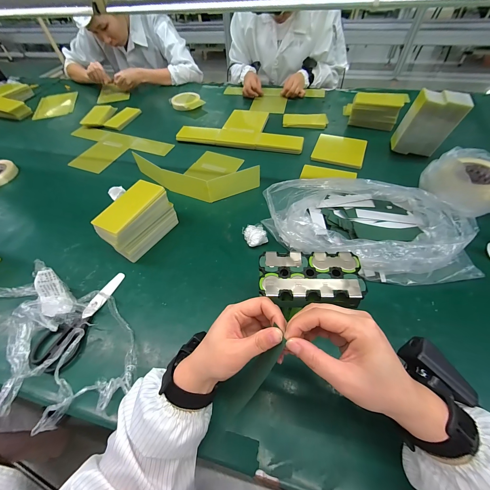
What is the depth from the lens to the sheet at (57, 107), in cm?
106.0
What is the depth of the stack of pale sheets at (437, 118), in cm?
62.8
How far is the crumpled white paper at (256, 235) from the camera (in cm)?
51.9
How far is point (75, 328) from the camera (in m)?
0.418
